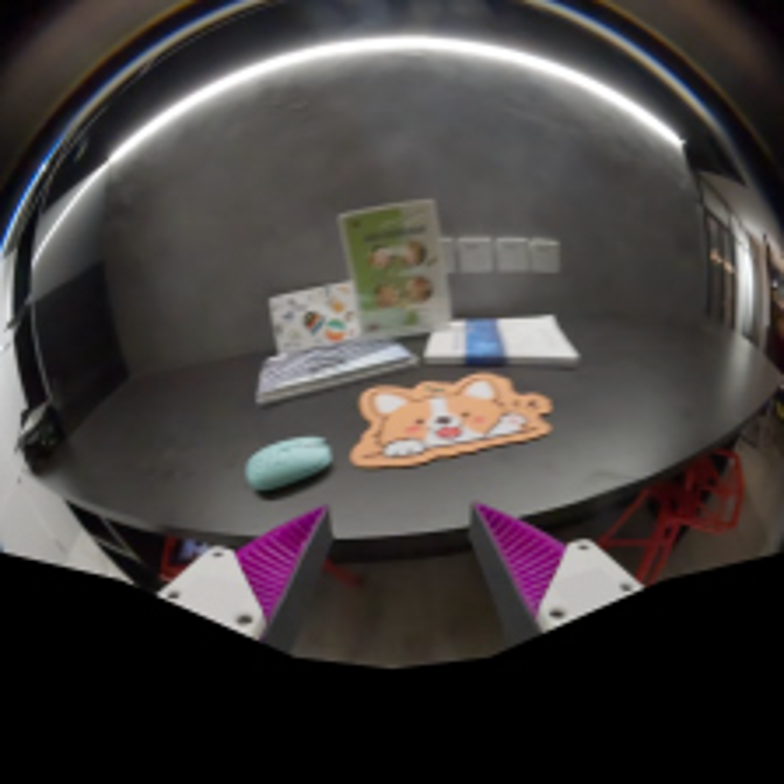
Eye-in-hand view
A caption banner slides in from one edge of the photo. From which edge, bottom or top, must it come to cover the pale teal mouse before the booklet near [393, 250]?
Bottom
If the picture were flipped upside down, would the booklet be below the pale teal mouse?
Yes
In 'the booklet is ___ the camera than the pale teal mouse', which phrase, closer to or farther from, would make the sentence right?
Farther from
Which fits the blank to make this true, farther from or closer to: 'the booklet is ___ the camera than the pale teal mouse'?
Farther from
